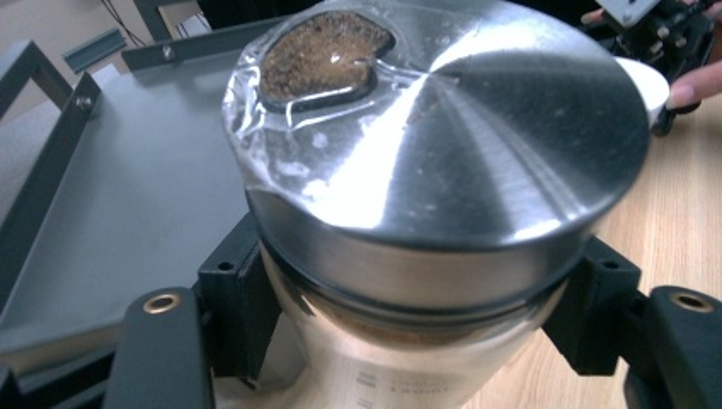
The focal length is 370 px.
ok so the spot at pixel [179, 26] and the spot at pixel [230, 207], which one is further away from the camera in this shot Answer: The spot at pixel [179, 26] is the more distant one.
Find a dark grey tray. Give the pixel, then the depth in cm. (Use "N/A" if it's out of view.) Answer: [118, 196], 21 cm
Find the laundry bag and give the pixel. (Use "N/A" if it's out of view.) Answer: N/A
